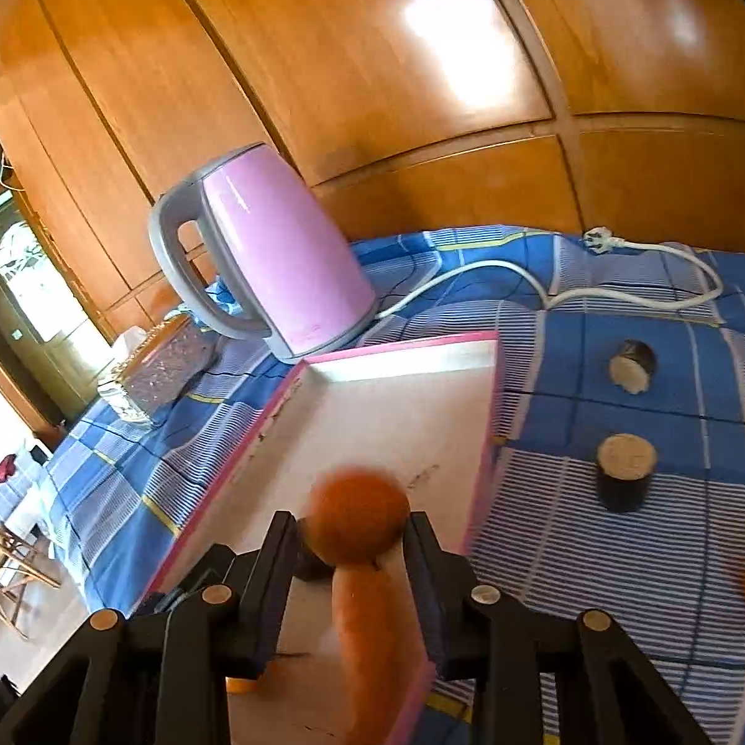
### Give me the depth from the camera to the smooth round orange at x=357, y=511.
I'd estimate 10.6 centimeters.

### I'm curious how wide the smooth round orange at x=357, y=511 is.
My estimate is 3.1 centimeters.

